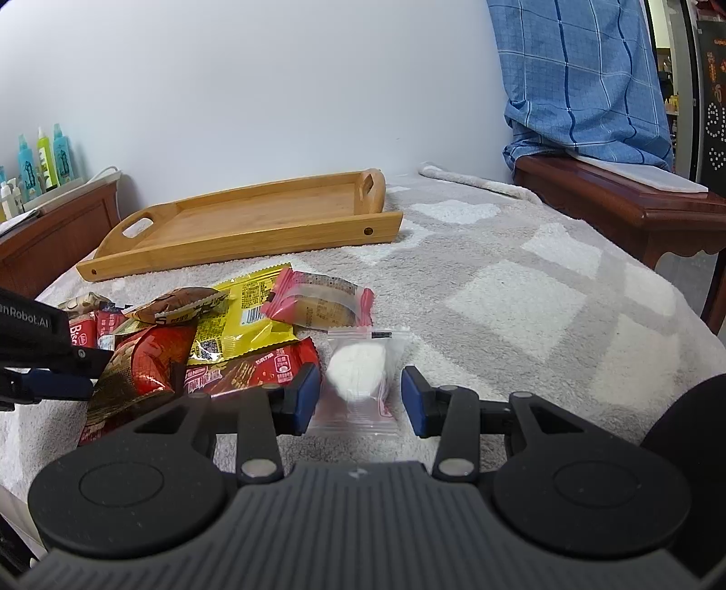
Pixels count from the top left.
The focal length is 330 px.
Q: Tell me how far it is between the point at column 569, row 44 and the white sweet at column 358, row 372. Say it as you would aloud.
A: Seven hundred ninety-seven millimetres.
Q: Tell me how far it is between the point at column 256, row 70 and the point at column 405, row 255. Say it as you would aloud.
A: Six hundred thirteen millimetres.
Q: Tell me how far it is between the point at column 360, row 293 and the point at column 111, row 370. Say it as you would aloud.
A: One hundred sixty-two millimetres.
Q: Tell me how far it is between the point at column 443, row 459 and the point at column 83, row 316. Say it as you would aloud.
A: Three hundred ten millimetres.
